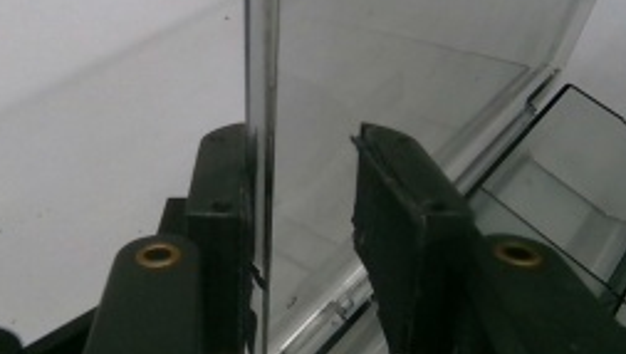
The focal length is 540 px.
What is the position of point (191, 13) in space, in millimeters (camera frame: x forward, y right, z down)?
(273, -64, -86)

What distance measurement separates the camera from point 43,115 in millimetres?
216

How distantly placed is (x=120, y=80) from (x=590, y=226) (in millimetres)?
221

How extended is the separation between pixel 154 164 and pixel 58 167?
0.126 feet

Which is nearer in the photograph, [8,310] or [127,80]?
[8,310]

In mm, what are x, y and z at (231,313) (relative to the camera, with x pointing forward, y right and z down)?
(80, -12, 20)

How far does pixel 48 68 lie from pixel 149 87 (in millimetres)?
47

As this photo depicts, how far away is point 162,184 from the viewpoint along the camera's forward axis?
213 millimetres

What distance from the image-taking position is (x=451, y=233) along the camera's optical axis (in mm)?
75

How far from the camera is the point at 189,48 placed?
0.259m

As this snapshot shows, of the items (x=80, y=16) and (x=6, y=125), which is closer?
(x=6, y=125)

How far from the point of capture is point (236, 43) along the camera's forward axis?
26.8 cm

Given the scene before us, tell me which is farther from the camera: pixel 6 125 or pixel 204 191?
pixel 6 125

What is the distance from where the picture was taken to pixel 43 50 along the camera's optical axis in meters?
0.236

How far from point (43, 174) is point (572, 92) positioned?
219mm

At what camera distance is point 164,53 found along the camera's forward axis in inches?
9.95

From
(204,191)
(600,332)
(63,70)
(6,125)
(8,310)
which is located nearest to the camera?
(600,332)

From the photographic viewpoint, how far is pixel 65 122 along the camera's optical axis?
217 mm

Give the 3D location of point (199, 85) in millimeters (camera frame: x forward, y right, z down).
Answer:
(247, -54, -43)

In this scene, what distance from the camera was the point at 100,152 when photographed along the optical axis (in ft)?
0.701

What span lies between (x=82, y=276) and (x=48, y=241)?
0.019 m

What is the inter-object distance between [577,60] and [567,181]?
0.325 feet

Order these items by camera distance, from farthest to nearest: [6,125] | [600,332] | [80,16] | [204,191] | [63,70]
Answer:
[80,16], [63,70], [6,125], [204,191], [600,332]
